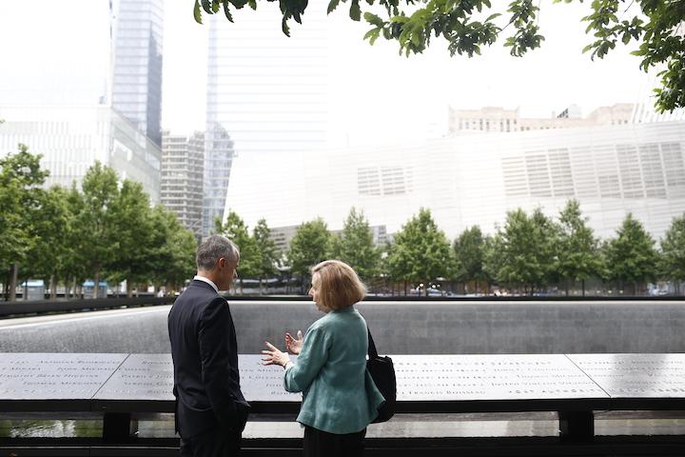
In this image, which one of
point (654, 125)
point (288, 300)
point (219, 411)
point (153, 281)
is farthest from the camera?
point (654, 125)

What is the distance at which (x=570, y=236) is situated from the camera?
50281 mm

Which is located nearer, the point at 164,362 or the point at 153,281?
the point at 164,362

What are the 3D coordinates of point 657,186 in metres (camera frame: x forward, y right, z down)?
(71.75, 40.02, -5.37)

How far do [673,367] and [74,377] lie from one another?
5230 millimetres

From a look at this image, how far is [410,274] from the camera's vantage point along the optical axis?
51094mm

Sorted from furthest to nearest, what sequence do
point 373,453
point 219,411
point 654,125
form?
point 654,125, point 373,453, point 219,411

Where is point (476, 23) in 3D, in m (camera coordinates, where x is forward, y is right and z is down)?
(5.30, 1.25, -1.92)

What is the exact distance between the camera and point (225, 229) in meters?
54.1

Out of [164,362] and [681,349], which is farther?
[681,349]

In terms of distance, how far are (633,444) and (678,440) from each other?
547 millimetres

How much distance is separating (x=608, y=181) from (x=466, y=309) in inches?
2419

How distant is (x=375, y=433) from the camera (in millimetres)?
5395

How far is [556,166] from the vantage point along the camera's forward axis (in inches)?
2975

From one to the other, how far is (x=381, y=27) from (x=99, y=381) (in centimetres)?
369

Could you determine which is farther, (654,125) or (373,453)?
(654,125)

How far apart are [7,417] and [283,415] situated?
3.11 m

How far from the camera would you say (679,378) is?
484cm

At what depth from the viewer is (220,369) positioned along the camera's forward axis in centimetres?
305

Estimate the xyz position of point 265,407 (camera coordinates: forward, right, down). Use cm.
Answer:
(422, -57, 133)

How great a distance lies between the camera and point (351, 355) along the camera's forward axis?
307cm

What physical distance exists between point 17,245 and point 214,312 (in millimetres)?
26890

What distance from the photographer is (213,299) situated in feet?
10.2
